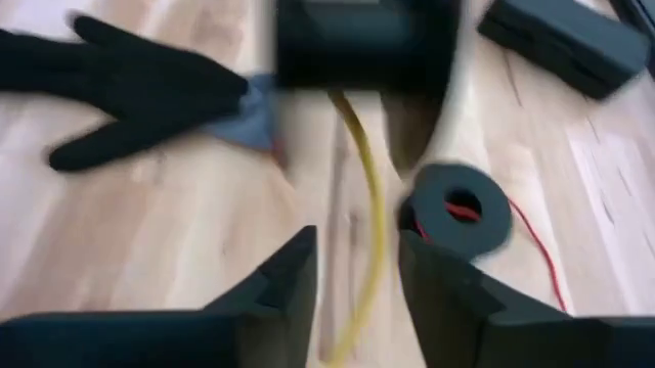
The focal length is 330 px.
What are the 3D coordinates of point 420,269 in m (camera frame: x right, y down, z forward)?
(0.024, 0.022, 0.086)

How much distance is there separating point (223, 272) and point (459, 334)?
161 mm

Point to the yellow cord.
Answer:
[378,223]

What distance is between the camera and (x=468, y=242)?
198 millimetres

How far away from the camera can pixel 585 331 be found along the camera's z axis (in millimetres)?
39

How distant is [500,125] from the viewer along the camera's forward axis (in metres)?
0.296

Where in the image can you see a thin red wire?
(540, 243)

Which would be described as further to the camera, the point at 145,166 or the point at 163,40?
the point at 163,40

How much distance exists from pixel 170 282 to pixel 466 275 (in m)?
0.175

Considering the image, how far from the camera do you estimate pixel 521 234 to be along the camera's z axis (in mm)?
245

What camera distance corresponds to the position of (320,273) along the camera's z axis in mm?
208

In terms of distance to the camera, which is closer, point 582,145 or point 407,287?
point 407,287

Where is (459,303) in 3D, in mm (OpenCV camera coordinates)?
(26, 24, 67)

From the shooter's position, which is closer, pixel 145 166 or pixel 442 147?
pixel 145 166

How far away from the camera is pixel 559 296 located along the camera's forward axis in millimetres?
225

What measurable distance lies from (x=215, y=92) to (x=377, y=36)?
0.191m

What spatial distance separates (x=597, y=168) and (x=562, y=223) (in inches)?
3.11

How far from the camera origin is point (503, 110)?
30.5cm

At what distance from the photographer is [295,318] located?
2.63 inches
